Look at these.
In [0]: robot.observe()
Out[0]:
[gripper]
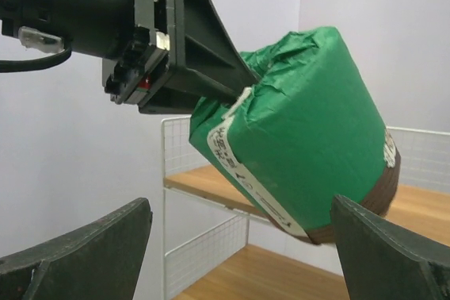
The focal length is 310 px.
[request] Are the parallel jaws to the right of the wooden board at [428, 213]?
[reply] No.
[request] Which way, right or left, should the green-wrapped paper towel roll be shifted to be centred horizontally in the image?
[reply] Left.
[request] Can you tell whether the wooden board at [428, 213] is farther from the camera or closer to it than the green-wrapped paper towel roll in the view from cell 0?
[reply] Farther.
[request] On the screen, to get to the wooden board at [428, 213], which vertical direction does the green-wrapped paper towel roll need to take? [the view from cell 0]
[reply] Down.
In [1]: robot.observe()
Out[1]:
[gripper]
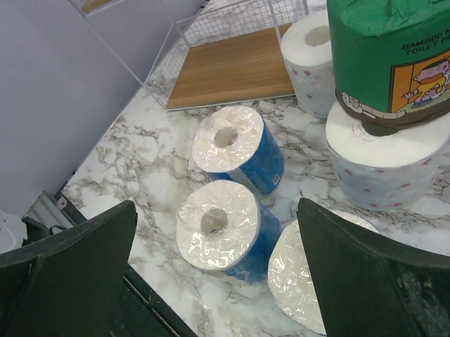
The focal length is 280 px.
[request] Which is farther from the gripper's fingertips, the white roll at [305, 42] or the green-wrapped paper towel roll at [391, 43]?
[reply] The white roll.
